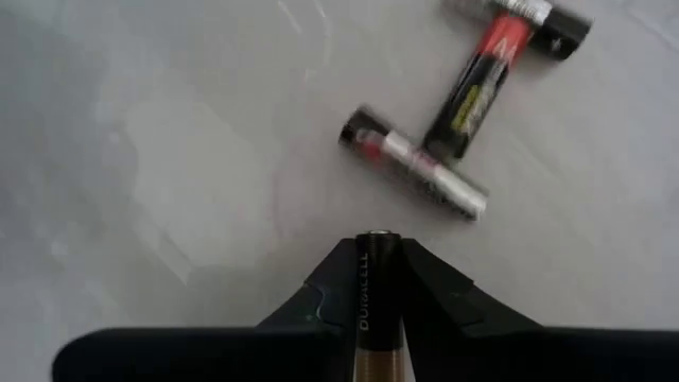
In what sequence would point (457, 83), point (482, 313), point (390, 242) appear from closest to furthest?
point (482, 313), point (390, 242), point (457, 83)

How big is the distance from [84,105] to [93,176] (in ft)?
0.088

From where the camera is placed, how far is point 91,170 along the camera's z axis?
119 millimetres

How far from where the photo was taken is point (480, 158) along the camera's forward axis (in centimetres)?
11.9

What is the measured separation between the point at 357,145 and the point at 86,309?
0.337ft

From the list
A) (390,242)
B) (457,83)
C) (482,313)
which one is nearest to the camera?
(482,313)

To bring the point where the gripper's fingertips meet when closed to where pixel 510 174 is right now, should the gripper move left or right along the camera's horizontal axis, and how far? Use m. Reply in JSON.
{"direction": "right", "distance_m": 0.047}

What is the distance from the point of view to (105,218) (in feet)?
0.381

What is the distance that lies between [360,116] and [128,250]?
8.8 cm

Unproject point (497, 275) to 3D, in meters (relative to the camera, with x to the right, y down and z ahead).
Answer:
(0.051, 0.027, 0.113)

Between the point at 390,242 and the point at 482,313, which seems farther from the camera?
the point at 390,242

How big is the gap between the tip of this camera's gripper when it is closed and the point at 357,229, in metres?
0.010

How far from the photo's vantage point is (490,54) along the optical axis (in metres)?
0.112

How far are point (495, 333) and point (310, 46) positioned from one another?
0.111m

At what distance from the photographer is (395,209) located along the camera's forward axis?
11.7 centimetres

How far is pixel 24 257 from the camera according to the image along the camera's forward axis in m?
0.114

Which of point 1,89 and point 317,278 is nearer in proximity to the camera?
point 317,278

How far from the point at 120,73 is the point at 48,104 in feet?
0.090

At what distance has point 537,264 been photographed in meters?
0.114

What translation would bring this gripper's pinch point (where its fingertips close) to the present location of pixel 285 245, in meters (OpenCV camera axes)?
(-0.029, -0.001, 0.006)

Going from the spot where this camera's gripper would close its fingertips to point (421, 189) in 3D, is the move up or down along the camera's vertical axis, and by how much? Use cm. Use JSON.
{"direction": "up", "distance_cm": 1.9}

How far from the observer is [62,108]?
4.81 inches

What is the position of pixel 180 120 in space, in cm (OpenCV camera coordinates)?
(-5.7, -2.5, 12.1)

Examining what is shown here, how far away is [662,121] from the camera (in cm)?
12.1

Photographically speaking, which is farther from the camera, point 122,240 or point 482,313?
point 122,240

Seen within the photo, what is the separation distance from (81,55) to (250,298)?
0.108m

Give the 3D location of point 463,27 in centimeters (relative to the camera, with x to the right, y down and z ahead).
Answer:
(4.5, -6.1, 12.7)
